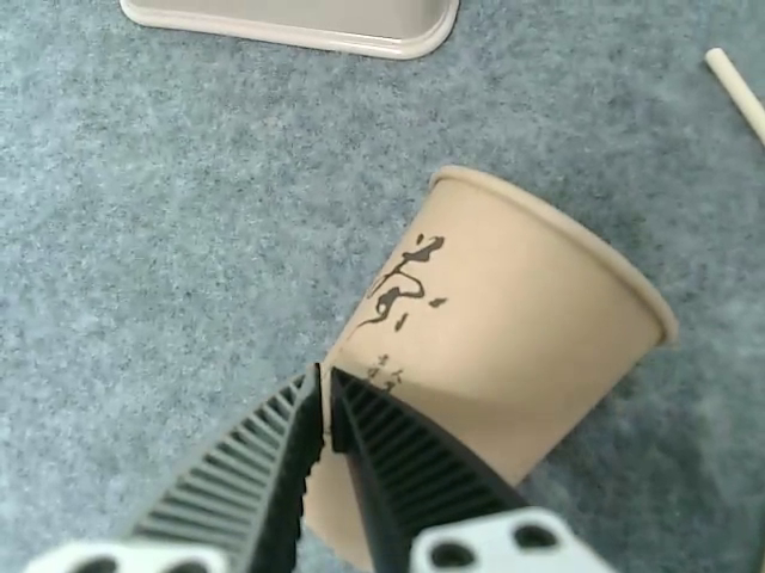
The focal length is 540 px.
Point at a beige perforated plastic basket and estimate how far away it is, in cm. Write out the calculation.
Pixel: (300, 18)
Edge pixels: (173, 29), (451, 29)
Size in the image = 451 − 173 = 278 px
True size ≈ 11.8 cm
Depth = focal length × true size ÷ size in the image = 540 × 11.8 ÷ 278 = 22.9 cm
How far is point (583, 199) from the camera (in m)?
0.189
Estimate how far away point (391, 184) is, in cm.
20.0
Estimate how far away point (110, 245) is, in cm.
20.9
